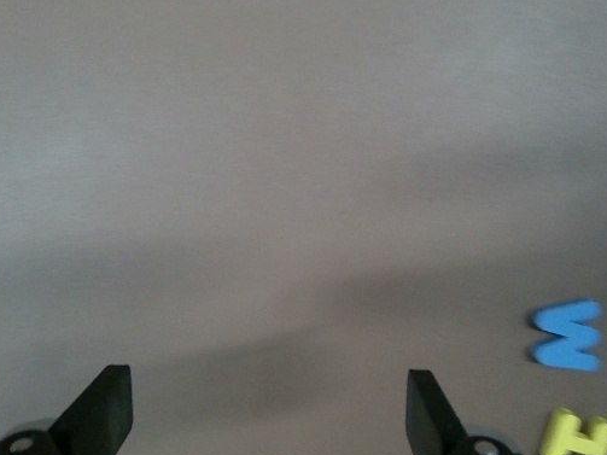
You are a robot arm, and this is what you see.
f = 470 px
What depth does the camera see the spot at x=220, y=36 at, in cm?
Around 24.0 cm
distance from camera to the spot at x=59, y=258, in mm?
Around 258 mm
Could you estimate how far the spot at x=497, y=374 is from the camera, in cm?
Around 26.2 cm
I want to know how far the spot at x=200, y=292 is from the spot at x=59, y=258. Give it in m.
Around 0.081 m
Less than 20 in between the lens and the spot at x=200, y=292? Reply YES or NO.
YES
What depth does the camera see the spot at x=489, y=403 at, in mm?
Around 265 mm
